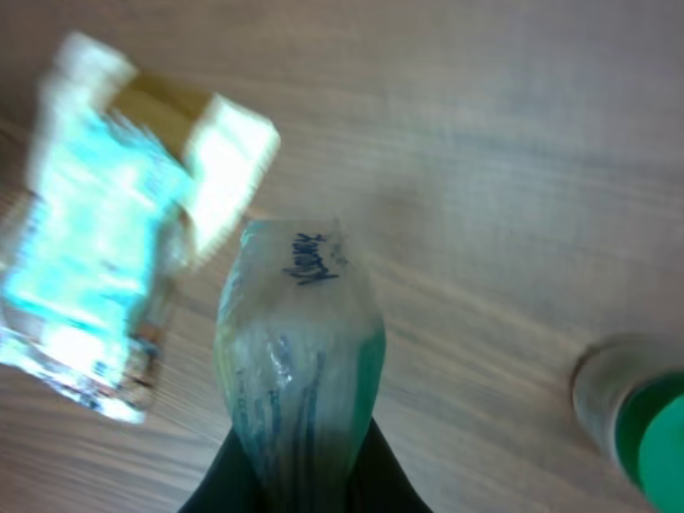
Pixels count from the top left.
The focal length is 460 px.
Measured from the camera, the point at (34, 242) is 26.0 cm away.
The point at (604, 99) lies at roughly 26.7 cm from the camera.
The image puts the point at (265, 147) at a depth of 29.4 cm.
The image puts the point at (505, 66) at a depth of 27.3 cm.
The distance from the point at (470, 431) to the point at (34, 242) is 28.6 cm.
The distance between the camera and the point at (299, 134) comes out to 29.2 cm.
The straight-line distance between the point at (299, 134) and the point at (604, 99) is 17.8 cm.
